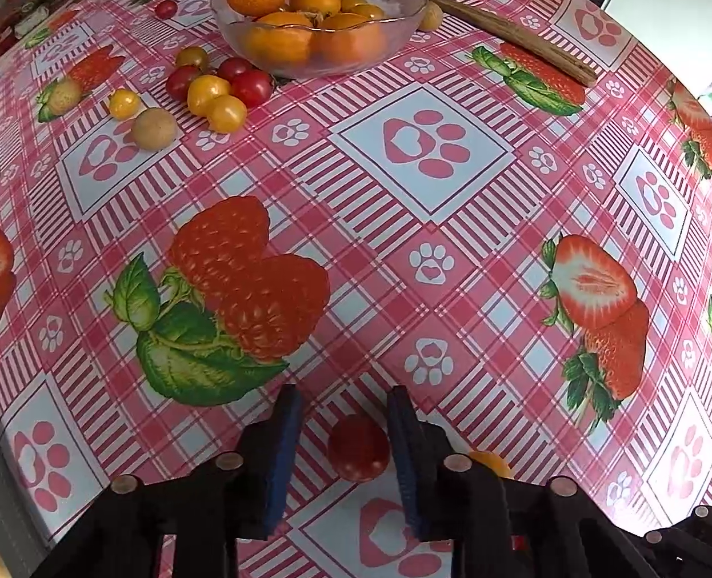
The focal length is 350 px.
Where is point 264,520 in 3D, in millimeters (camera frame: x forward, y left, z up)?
(64, 20, -51)

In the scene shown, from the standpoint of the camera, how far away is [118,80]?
178 millimetres

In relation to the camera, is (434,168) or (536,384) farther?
(434,168)

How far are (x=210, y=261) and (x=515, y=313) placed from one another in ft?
0.434

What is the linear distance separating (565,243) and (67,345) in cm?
24.7

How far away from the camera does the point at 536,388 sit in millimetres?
132

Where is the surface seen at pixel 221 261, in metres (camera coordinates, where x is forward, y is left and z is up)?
(0.140, 0.056, 0.012)

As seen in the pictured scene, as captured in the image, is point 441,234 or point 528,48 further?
point 528,48

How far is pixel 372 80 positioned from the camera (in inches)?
7.04

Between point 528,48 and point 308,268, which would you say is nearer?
point 308,268

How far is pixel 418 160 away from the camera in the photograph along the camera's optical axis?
0.532ft

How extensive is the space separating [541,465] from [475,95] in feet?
0.657

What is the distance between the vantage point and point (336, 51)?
5.57 inches

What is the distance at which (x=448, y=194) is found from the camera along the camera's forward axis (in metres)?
0.157

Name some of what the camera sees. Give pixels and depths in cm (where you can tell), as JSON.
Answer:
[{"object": "worktop", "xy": [455, 235], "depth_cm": 15.1}, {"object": "wooden stick", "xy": [512, 38], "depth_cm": 20.3}, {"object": "red tomato", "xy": [358, 448], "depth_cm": 11.1}, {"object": "orange tomato", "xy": [489, 462]}]

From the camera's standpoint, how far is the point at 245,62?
159 mm

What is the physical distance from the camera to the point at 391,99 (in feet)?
0.572

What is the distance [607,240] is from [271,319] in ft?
0.581
